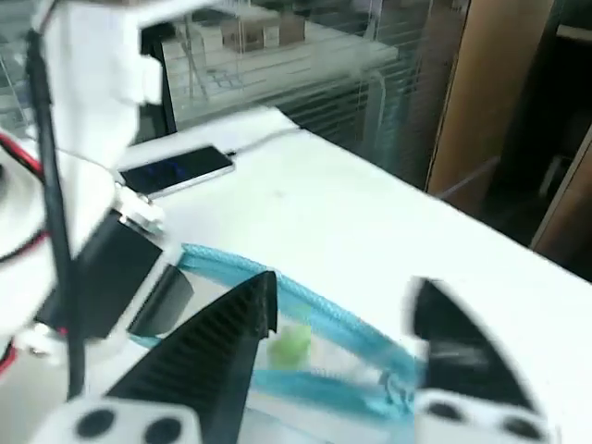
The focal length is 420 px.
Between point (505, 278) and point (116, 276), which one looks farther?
point (505, 278)

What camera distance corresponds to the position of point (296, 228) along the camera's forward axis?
0.468 metres

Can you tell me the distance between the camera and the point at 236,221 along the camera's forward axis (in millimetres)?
472

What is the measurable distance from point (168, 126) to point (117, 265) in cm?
54.2

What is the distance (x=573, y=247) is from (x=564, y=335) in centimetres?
98.9

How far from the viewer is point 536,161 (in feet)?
5.679

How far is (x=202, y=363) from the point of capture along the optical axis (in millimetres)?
93

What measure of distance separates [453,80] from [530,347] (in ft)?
2.841

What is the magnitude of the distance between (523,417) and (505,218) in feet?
5.911

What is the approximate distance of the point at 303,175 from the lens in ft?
1.829

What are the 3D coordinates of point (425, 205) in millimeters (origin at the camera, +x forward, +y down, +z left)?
(522, -21, -152)

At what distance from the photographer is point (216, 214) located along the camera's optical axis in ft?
1.578

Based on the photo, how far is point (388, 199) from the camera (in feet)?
1.729

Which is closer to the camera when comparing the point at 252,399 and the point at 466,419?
the point at 466,419

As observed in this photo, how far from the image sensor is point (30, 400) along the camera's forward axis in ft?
1.006

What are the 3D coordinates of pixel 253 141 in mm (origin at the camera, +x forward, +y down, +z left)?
(625, -121, 76)

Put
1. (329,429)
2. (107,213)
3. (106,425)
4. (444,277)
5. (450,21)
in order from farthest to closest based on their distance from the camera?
1. (450,21)
2. (444,277)
3. (329,429)
4. (107,213)
5. (106,425)

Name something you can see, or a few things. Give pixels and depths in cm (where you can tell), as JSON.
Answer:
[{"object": "pouch", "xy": [319, 310]}, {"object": "green marker", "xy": [291, 345]}, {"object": "phone", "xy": [176, 171], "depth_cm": 55.3}]
